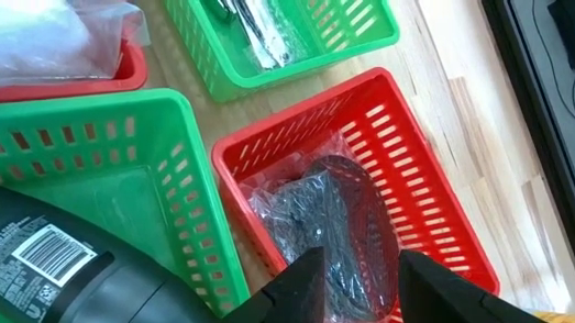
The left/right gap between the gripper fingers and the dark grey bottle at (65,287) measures 10 cm left.
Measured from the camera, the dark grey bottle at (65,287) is 13 cm away.
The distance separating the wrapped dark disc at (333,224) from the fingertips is 7 cm.
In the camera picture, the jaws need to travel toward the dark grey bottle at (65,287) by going down.
